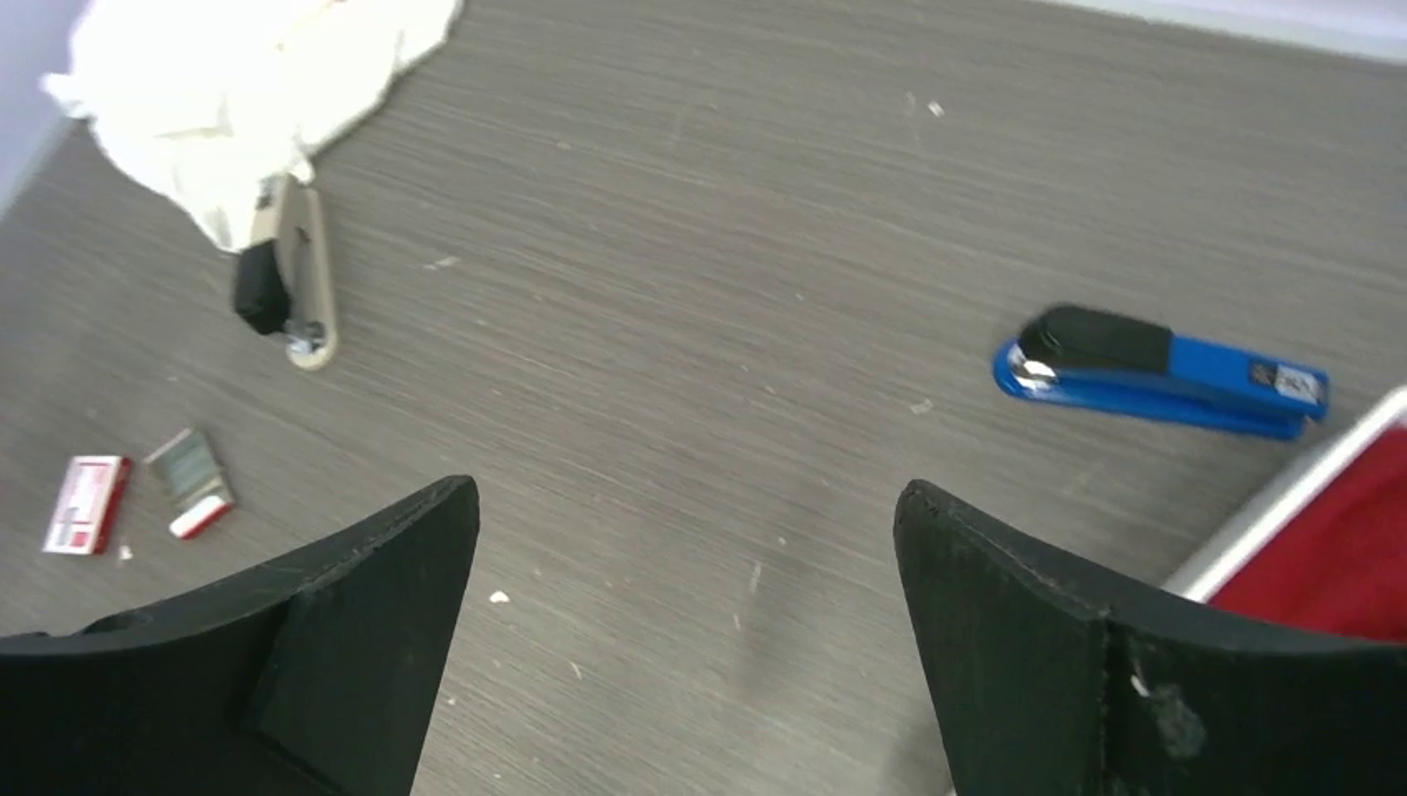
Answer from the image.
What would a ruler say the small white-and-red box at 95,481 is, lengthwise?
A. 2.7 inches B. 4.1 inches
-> A
